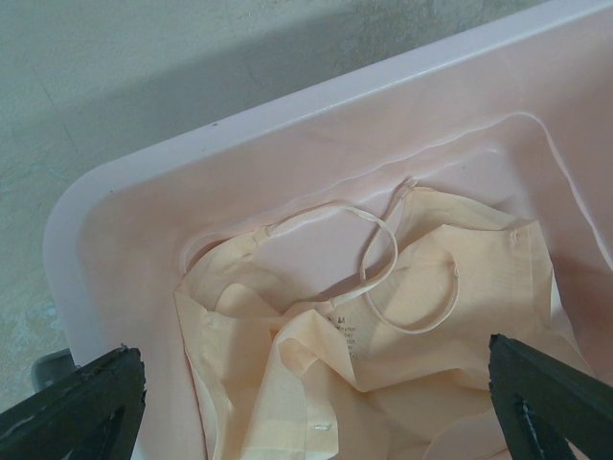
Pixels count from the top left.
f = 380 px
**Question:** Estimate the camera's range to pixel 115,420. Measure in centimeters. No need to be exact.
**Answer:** 8

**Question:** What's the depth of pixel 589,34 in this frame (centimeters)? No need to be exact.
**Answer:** 17

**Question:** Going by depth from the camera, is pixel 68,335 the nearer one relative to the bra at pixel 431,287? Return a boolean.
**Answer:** true

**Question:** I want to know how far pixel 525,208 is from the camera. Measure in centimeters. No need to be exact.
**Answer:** 29

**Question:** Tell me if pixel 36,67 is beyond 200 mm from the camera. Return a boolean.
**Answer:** true

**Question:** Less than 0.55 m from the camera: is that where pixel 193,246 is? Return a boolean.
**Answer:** true

